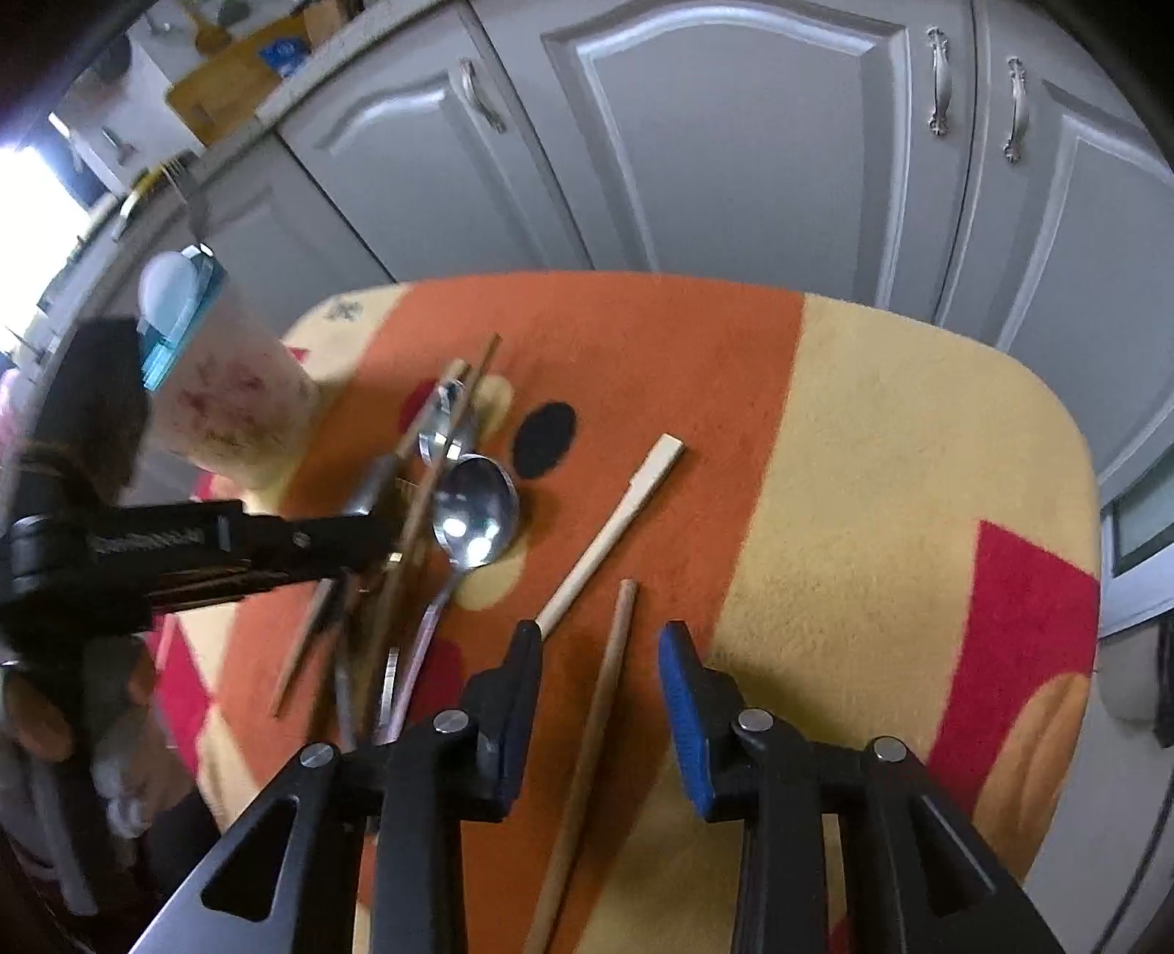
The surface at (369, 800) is 8.5 cm above the work surface.
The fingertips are 1.6 cm off the work surface.
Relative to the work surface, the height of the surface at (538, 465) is 0.0 cm.
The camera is 14.4 cm above the work surface.
